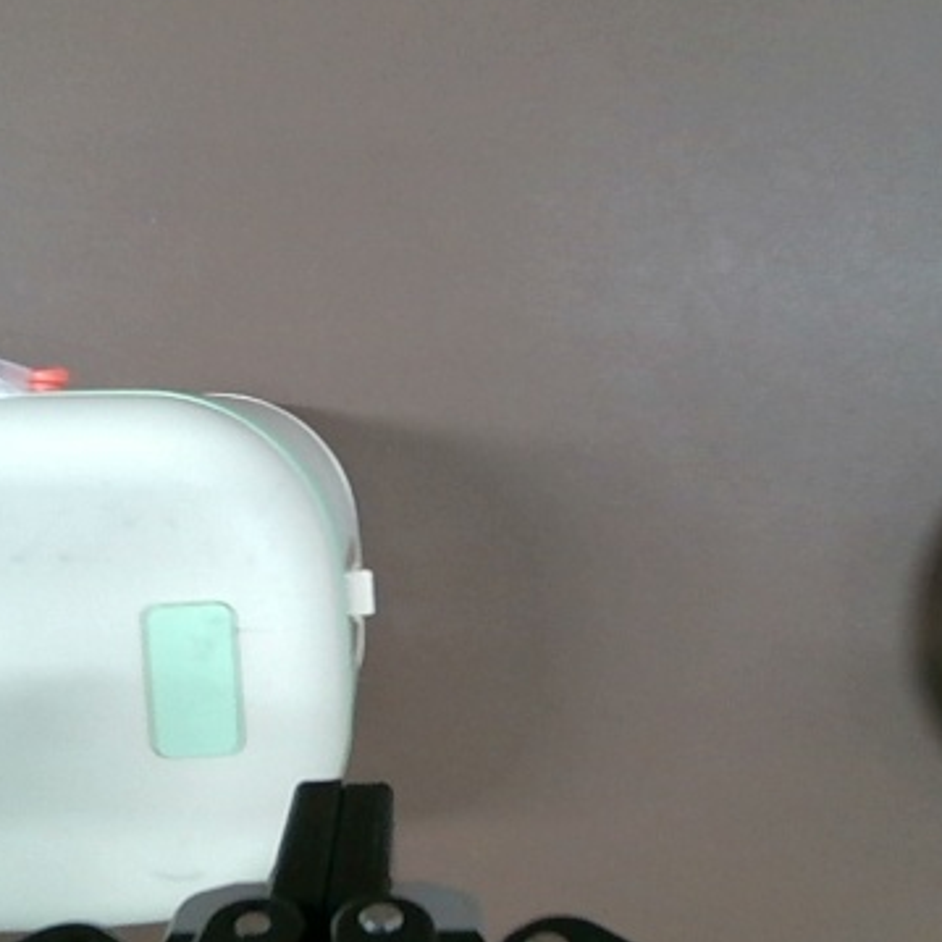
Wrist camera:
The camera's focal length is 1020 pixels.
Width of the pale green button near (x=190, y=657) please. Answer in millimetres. 25
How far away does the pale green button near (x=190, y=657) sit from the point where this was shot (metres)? 0.285
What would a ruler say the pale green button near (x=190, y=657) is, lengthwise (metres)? 0.045
